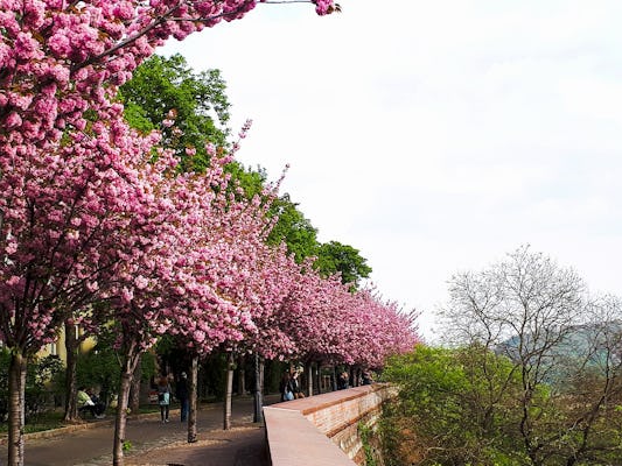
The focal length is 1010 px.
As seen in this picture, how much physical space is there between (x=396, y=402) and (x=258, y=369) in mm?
7968

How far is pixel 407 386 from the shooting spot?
119 feet

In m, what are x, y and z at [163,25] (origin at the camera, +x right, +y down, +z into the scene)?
(-1.40, -1.99, 9.57)

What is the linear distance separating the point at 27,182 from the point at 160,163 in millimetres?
2703

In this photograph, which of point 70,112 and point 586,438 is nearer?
point 70,112

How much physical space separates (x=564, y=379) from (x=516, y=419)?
2.50 m

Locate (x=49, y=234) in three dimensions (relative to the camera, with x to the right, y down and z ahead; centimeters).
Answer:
(-370, 2, 1407)

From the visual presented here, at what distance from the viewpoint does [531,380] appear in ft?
102

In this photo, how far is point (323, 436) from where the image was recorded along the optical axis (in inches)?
510

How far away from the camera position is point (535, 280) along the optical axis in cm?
3619

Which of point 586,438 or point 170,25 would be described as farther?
point 586,438

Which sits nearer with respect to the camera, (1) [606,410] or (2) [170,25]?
(2) [170,25]

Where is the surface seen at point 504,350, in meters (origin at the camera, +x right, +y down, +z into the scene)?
(6.23, 3.79, 33.10)

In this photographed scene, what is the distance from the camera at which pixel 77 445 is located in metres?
24.3

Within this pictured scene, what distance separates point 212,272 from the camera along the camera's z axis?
17160 millimetres

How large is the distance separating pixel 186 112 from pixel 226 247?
51.9 ft

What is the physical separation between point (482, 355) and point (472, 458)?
13.9 ft

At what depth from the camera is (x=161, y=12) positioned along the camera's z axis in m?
9.58

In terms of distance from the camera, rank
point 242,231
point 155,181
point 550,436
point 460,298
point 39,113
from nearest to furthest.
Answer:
point 39,113 < point 155,181 < point 242,231 < point 550,436 < point 460,298

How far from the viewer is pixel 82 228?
14.1 m

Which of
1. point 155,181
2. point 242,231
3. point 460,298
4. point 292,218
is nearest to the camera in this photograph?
point 155,181

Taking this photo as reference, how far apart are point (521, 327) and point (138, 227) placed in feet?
69.8

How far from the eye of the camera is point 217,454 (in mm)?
20324
